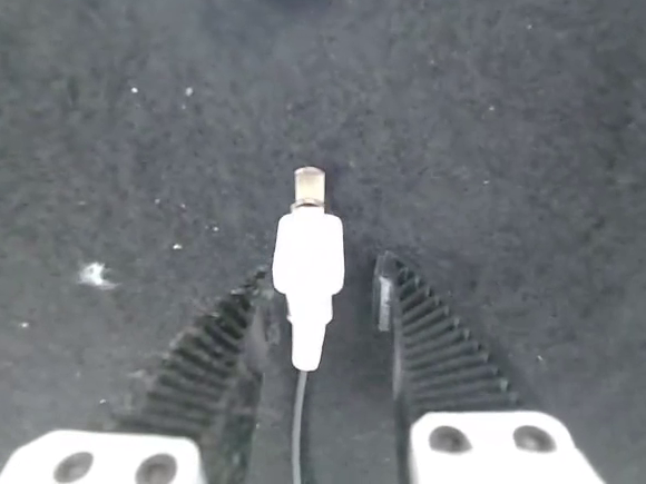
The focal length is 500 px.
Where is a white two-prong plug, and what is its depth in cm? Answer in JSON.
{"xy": [309, 256], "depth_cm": 11.0}
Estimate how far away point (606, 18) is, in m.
0.107
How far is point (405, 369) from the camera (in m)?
0.091
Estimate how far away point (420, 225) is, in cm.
12.2
